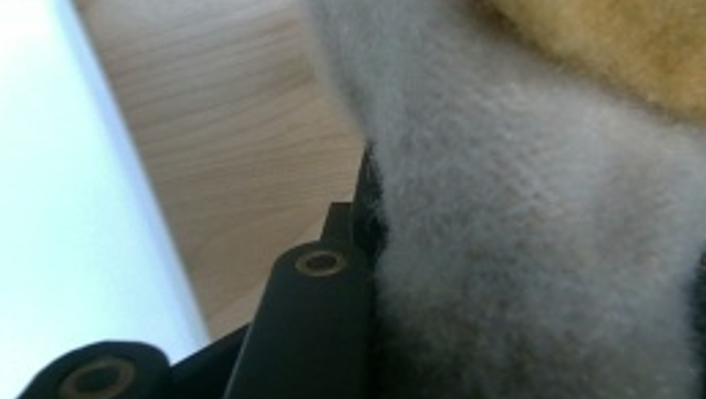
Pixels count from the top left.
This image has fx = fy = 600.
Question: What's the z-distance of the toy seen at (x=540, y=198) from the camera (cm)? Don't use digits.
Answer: six centimetres

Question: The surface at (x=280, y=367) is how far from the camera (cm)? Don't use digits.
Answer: six centimetres

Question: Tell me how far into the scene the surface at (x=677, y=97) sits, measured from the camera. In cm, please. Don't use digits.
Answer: six centimetres

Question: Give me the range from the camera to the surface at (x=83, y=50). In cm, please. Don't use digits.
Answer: twenty-two centimetres

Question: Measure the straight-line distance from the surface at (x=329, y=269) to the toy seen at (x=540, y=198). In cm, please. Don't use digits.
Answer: three centimetres

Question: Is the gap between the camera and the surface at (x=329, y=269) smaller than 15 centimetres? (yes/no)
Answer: yes

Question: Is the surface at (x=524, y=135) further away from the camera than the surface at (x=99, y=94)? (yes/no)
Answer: no

